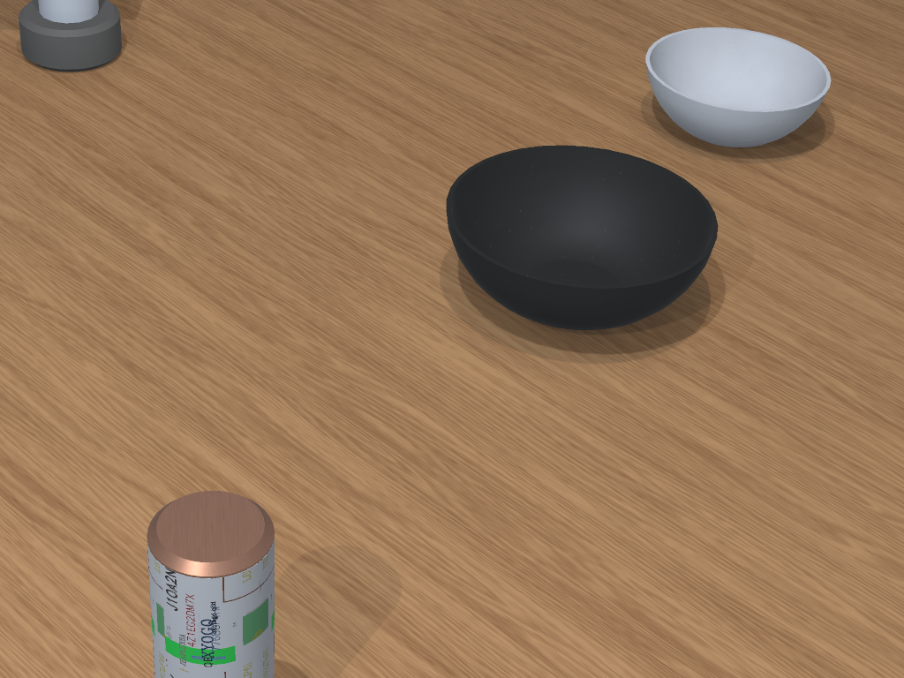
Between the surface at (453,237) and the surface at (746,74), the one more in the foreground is the surface at (453,237).
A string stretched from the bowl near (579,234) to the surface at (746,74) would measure 28 cm.
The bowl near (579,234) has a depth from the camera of 116 cm.
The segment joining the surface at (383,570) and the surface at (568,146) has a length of 37 cm.
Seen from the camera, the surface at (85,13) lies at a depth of 133 cm.
